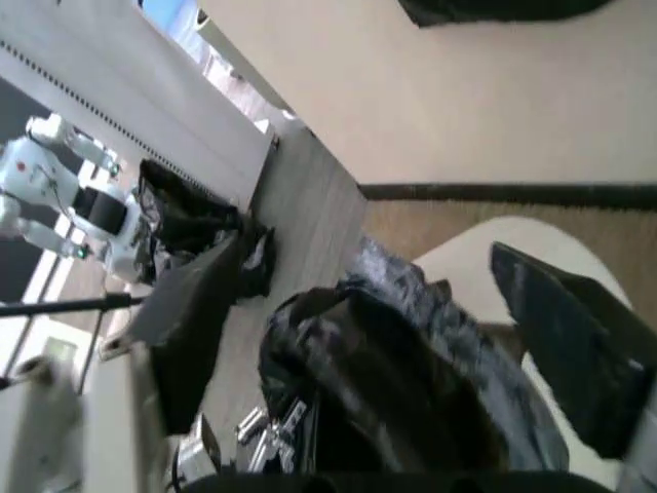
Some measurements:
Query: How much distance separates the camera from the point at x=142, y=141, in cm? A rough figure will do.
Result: I'd say 113cm.
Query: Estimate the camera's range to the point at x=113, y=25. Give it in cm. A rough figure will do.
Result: That's 104cm.
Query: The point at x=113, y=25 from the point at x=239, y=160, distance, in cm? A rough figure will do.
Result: approx 52cm
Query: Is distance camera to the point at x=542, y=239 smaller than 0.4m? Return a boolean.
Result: false
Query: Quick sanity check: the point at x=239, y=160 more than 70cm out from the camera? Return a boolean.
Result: true
